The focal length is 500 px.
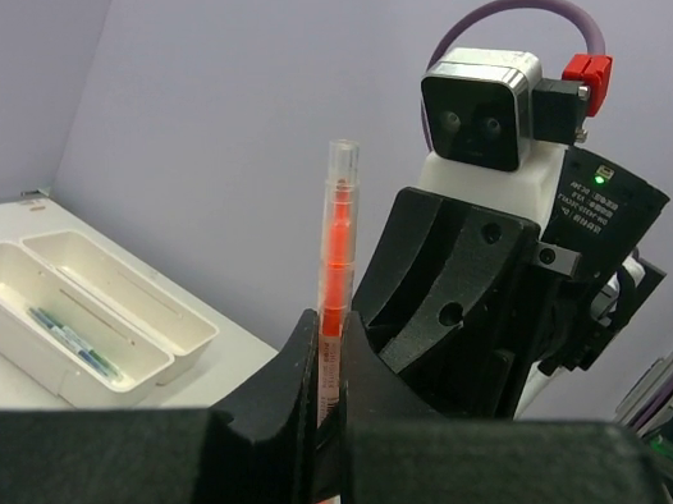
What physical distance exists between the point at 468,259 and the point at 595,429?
14.4cm

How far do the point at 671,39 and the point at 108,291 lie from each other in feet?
2.694

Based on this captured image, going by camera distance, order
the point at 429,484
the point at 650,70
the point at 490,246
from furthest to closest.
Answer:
the point at 650,70
the point at 490,246
the point at 429,484

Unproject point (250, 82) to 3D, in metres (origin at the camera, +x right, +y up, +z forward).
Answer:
(-0.136, 0.267, 0.796)

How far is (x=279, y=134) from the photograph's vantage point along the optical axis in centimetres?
79.7

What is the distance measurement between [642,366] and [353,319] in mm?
714

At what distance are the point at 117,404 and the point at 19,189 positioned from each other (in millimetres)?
544

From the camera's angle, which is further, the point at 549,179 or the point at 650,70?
the point at 650,70

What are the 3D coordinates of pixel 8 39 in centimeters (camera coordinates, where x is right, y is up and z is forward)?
(-45.9, 29.8, 71.7)

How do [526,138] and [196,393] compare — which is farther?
[196,393]

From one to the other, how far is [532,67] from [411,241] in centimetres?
7.6

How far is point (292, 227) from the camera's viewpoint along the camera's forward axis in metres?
0.820

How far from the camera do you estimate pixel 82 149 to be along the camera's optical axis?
0.914 metres

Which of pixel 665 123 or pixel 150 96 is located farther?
pixel 150 96

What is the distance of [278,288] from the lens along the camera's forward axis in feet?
2.781

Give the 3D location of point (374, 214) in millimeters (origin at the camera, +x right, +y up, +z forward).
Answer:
(59, 58, 774)

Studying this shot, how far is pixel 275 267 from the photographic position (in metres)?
0.842

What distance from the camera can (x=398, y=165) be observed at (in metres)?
0.749

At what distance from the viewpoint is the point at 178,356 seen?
595 millimetres

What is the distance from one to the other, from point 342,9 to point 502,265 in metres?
0.668

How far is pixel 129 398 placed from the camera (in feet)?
1.788

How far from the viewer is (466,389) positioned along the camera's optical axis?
180 millimetres

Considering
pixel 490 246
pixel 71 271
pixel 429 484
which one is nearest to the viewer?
pixel 429 484
